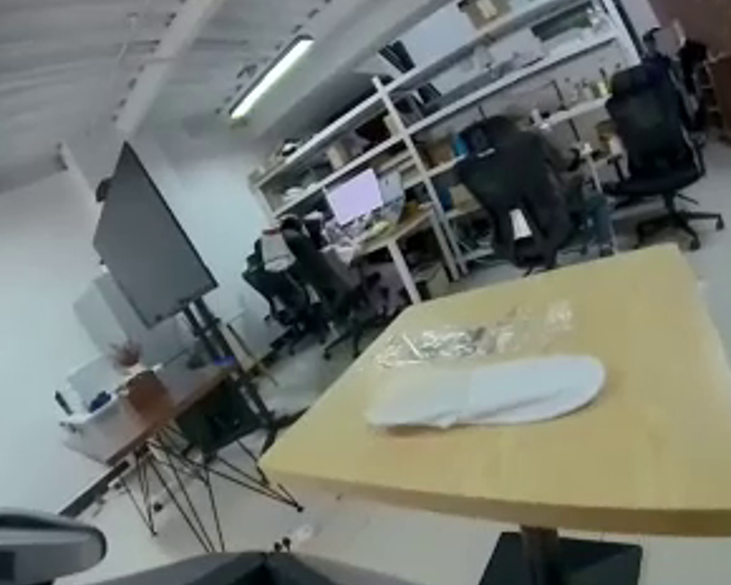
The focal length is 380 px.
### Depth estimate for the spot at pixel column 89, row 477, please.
The spot at pixel column 89, row 477 lies at roughly 2213 mm from the camera.

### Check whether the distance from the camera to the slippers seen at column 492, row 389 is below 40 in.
yes

